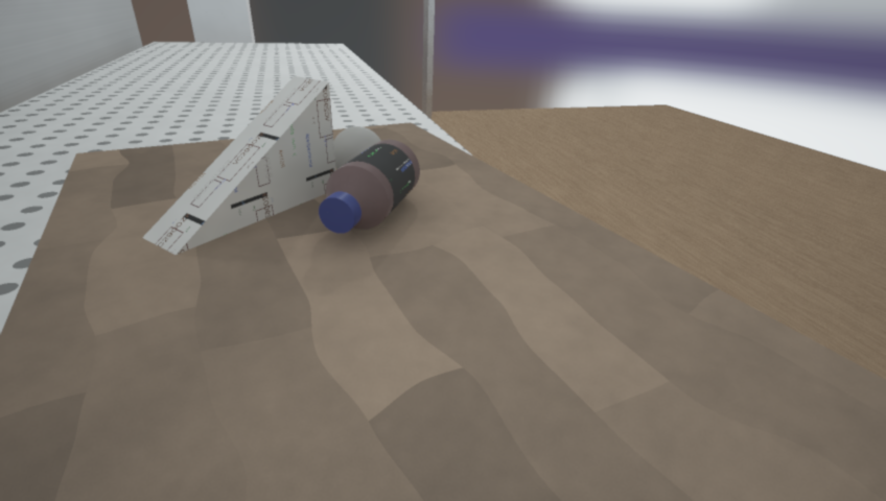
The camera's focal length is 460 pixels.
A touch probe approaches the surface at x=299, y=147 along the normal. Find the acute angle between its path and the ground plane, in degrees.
0 deg
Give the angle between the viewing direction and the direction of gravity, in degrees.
61 deg
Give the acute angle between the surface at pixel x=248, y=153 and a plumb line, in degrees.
58 deg
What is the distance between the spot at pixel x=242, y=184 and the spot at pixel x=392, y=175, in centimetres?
12.3 cm
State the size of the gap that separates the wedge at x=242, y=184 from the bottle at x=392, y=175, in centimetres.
3.1 cm
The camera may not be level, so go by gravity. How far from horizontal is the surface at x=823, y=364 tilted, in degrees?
0 deg
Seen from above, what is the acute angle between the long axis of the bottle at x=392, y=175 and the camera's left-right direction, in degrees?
74 deg
